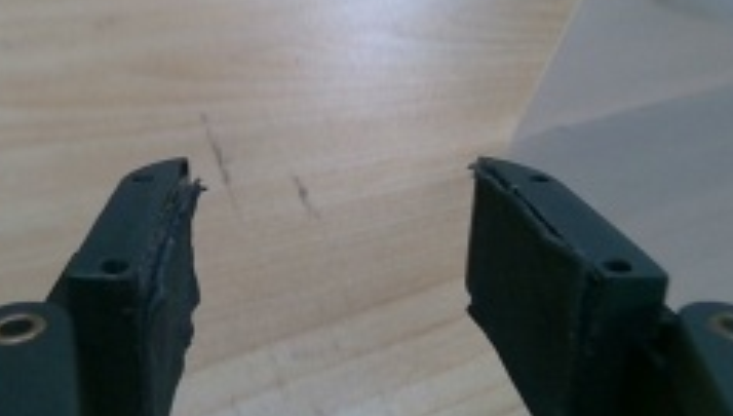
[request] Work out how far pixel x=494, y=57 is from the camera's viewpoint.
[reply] About 26.6 cm from the camera.
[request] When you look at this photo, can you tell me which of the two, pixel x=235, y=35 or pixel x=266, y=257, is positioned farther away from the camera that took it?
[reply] Pixel x=235, y=35.
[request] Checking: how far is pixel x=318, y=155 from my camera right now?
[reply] Looks like 21.4 cm.
